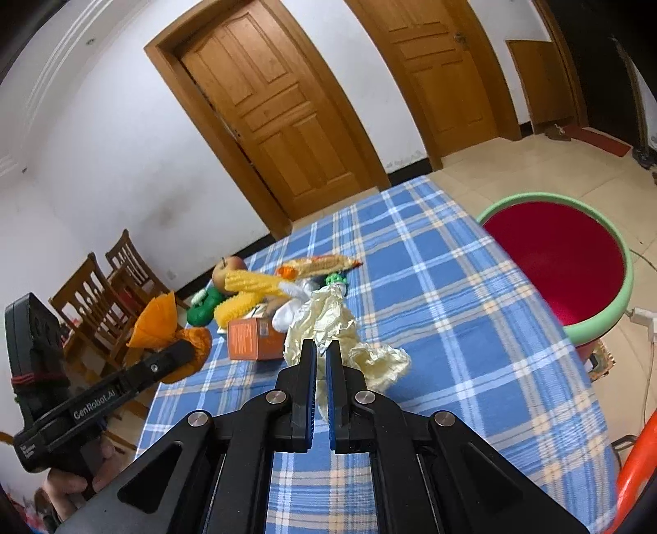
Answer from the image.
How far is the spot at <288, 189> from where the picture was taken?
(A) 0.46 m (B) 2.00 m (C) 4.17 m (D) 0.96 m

B

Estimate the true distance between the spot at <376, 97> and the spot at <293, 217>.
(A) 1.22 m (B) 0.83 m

A

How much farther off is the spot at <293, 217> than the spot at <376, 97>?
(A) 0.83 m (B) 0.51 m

A

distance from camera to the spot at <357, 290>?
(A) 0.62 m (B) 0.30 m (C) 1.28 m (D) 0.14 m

B

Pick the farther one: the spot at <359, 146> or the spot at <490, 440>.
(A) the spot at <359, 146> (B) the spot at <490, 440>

A

